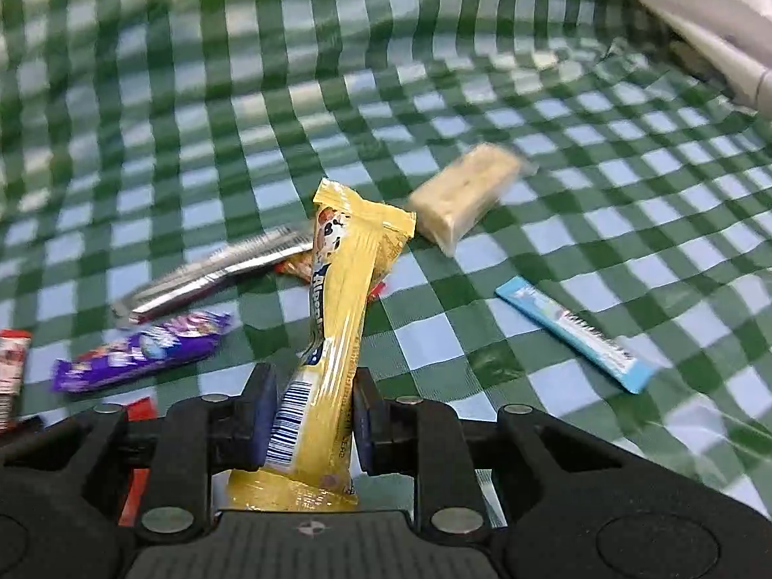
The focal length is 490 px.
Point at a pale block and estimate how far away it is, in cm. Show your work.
Position in the image: (462, 192)
Edge pixels: (440, 171), (487, 210)
Size in pixels = sqrt((487 - 440)^2 + (210 - 171)^2) = 61 px
Physical size ≈ 4.4 cm
Distance from the camera = focal length * physical size / size in pixels = 490 * 4.4 / 61 = 35.3 cm
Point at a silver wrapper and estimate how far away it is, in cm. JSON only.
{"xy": [213, 274], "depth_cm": 32.3}
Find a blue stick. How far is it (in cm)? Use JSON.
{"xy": [574, 335], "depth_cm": 25.0}
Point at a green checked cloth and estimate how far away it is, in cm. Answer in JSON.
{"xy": [120, 51], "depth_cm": 45.7}
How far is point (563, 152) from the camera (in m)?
0.40
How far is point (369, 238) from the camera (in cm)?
15.6
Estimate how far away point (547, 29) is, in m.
0.56
